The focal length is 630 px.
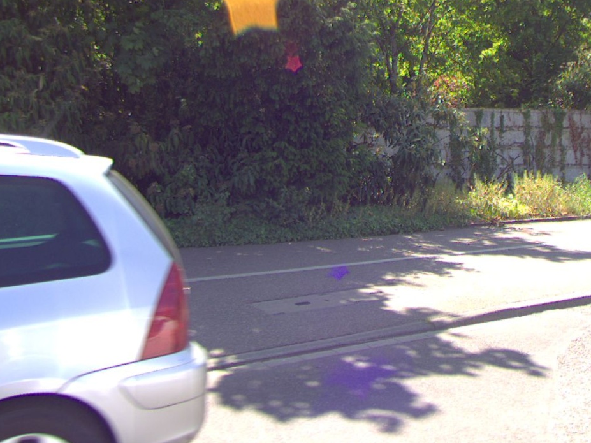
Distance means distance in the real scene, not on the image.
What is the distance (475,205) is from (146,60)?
666 cm

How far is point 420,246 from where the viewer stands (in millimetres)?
8384

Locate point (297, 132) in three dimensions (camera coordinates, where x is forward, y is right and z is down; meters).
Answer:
(10.88, 0.05, -1.49)

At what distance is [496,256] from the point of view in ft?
25.6

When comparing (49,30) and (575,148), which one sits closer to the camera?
(49,30)

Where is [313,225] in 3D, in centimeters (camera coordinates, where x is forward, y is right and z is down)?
(993, 29, 5)

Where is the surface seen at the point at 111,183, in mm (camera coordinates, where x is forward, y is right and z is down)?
(2526, -732, -150)

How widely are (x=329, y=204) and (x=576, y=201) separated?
627 centimetres

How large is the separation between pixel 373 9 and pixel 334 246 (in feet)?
12.8

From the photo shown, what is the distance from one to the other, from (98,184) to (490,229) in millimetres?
8336

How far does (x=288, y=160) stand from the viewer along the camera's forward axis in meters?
10.5

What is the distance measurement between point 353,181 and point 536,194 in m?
4.03

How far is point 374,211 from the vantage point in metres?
10.5

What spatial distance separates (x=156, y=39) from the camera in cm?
926

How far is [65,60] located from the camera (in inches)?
355

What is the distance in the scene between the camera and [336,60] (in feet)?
34.5

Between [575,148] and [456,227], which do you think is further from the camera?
[575,148]

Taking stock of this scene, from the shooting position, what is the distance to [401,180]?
1278 centimetres

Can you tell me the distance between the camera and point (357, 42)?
10.2 meters

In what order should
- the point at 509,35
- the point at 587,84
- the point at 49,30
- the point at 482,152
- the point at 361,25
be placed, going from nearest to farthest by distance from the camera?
the point at 49,30
the point at 361,25
the point at 482,152
the point at 587,84
the point at 509,35

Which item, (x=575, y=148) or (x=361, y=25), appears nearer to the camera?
(x=361, y=25)

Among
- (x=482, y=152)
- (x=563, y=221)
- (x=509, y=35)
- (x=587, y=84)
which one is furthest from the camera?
(x=509, y=35)

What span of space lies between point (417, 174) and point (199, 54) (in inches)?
186
